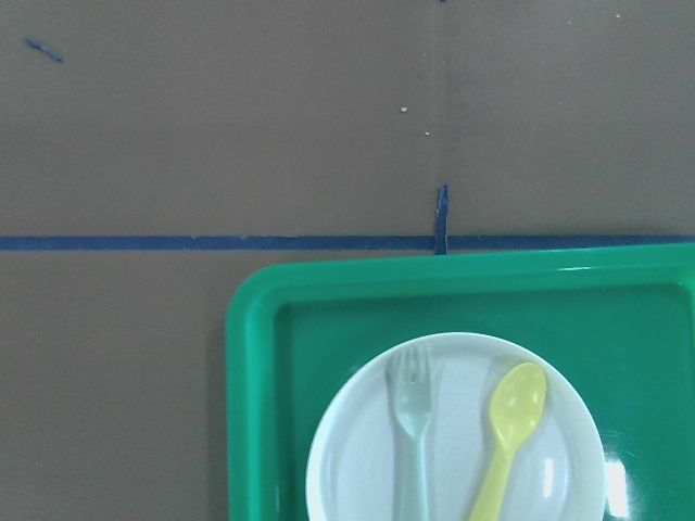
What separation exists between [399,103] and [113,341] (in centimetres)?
25.1

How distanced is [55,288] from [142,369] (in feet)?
0.26

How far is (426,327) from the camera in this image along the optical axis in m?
0.34

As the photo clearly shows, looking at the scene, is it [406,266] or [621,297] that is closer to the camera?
[406,266]

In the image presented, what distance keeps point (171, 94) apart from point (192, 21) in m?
0.05

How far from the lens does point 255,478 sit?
30.6 centimetres

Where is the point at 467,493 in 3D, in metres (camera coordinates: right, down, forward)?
(0.077, 0.149, 0.326)

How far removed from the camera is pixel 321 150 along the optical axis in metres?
0.35

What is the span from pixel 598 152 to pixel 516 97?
6.9 cm

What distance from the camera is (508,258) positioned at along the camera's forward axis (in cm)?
31.2

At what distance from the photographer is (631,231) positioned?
34.8 cm

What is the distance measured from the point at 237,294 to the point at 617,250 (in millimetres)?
236

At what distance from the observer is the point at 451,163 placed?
34.8 cm

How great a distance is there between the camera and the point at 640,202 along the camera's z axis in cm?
34.9

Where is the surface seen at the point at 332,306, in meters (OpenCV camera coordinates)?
(-0.010, 0.029, 0.338)

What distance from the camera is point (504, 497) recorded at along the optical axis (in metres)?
0.32

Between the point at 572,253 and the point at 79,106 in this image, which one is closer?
the point at 572,253

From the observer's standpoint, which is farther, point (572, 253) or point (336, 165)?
point (336, 165)

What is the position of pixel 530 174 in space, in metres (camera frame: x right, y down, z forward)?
(0.126, -0.062, 0.349)

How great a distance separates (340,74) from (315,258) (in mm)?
129

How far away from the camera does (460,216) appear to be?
34.6cm
